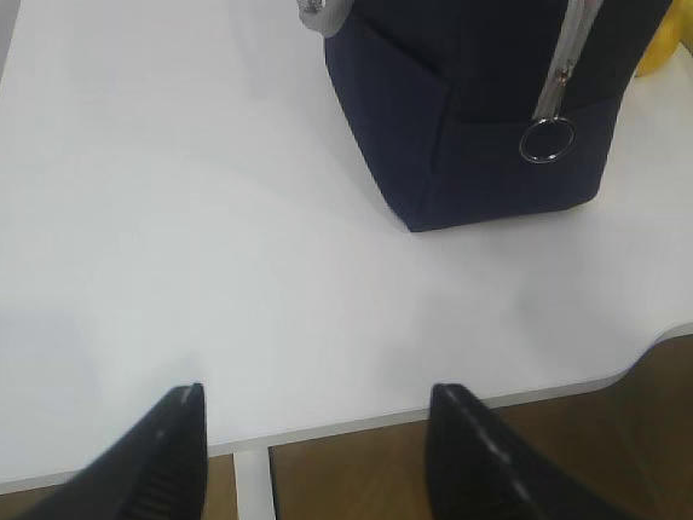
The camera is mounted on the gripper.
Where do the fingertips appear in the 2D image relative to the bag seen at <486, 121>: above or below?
below

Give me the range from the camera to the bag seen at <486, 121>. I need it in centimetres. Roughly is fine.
approx. 38 centimetres

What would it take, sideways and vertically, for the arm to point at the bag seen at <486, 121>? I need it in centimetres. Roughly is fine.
right 11 centimetres, up 2 centimetres

